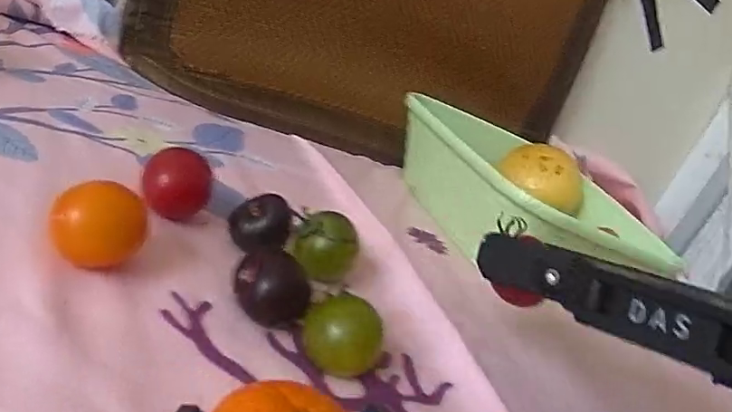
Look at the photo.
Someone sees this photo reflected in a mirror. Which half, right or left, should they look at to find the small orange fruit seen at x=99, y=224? right
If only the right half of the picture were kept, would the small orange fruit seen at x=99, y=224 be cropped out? yes
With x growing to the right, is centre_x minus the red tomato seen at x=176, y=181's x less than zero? no
